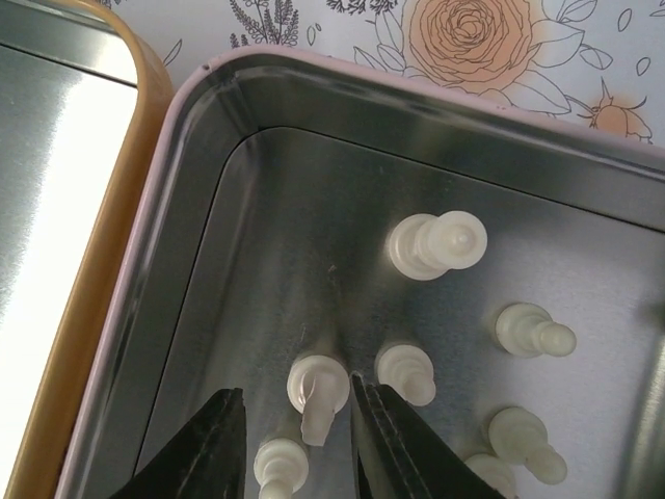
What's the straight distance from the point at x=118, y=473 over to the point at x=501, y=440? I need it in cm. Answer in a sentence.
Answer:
The point at x=118, y=473 and the point at x=501, y=440 are 10.7 cm apart.
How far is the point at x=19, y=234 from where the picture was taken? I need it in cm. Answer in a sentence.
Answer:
Looking through the camera, the point at x=19, y=234 is about 13.2 cm away.
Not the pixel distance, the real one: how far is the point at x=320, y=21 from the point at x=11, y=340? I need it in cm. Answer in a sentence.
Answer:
Taking depth into account, the point at x=320, y=21 and the point at x=11, y=340 are 14.0 cm apart.
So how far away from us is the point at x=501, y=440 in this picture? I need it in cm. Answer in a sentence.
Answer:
The point at x=501, y=440 sits 13.1 cm from the camera.
